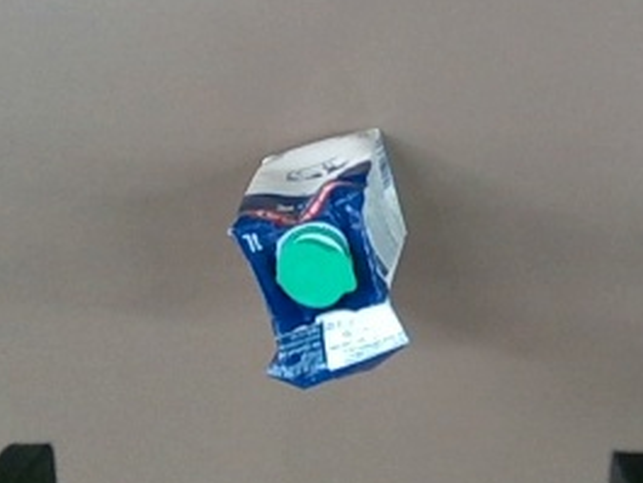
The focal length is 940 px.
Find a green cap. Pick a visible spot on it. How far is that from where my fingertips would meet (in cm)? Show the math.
Where the fingertips would meet: at (342, 474), depth ~ 16.4 cm
Green cap: at (314, 268), depth ~ 38.9 cm
Forward = object depth - fingertip depth = 38.9 - 16.4 = 22.5 cm
Right of the fingertips ~ -2.6 cm
Down from the fingertips ~ -0.4 cm
Straight-line distance = sqrt(forward**2 + right**2 + down**2) = sqrt(22.5**2 + (-2.6)**2 + (-0.4)**2) = 22.7 cm
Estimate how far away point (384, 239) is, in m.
0.483
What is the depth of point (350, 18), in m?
0.568
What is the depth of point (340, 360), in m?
0.395
